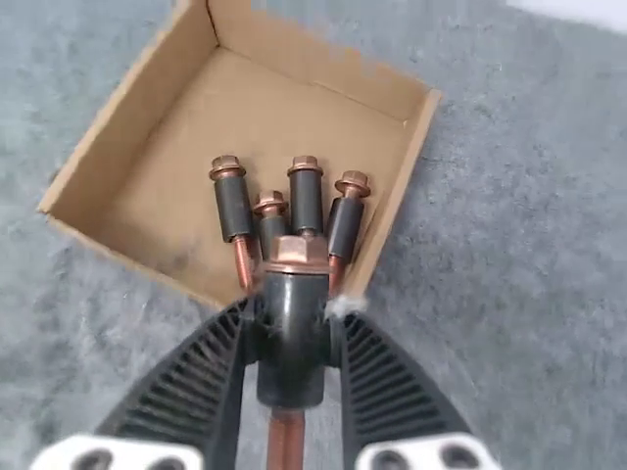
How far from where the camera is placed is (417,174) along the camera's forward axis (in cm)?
27.2

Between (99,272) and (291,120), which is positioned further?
(291,120)

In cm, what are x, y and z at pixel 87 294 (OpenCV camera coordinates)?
(-12.4, 3.1, 23.3)

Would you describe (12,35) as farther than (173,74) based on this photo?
Yes

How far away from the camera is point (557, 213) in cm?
26.8

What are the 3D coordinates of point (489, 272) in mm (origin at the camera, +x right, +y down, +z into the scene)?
(95, 21, 253)

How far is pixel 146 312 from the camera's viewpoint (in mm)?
232

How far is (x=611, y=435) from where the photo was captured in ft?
0.744

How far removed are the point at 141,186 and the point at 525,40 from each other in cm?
27.8

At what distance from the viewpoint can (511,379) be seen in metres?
0.233

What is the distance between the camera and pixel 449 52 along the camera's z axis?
12.07 inches

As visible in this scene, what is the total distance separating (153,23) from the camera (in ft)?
0.971

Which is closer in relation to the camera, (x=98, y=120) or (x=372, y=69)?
(x=98, y=120)

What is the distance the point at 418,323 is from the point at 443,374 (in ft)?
0.093

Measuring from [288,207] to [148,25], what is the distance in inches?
6.40

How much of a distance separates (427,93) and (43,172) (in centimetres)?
22.2

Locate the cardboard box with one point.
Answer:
(128, 121)

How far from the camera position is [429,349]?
23.6cm
